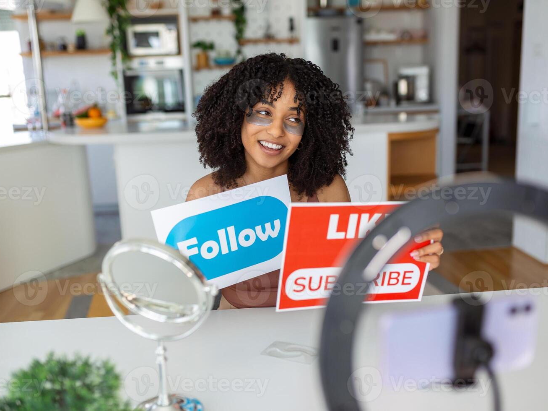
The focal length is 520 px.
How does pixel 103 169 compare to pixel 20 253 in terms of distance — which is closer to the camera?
pixel 20 253

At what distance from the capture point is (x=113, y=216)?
5.10 metres

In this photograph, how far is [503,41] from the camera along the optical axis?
8.84m

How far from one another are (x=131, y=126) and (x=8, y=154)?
2.58ft

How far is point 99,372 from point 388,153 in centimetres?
272

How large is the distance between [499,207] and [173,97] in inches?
198

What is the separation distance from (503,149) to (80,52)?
6495mm

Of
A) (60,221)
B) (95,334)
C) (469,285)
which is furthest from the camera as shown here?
(60,221)

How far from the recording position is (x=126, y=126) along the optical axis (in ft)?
11.7

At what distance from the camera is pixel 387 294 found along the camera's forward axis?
1.01 m

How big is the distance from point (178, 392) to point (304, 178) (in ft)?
2.69

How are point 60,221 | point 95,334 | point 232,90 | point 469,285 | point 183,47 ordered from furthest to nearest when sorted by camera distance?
point 183,47 → point 60,221 → point 469,285 → point 232,90 → point 95,334

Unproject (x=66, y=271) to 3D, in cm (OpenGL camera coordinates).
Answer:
(-135, -43, -339)

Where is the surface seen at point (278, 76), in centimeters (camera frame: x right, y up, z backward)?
(1, 33, -133)

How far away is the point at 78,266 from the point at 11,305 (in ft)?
2.04

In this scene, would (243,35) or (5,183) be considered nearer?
(5,183)

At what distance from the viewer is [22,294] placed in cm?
304

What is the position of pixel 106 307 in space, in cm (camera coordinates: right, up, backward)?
(-87, -53, -271)

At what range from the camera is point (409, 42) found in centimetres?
539

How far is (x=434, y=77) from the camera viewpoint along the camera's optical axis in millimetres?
5334

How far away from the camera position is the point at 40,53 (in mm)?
3543

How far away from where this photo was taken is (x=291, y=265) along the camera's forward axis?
895 millimetres
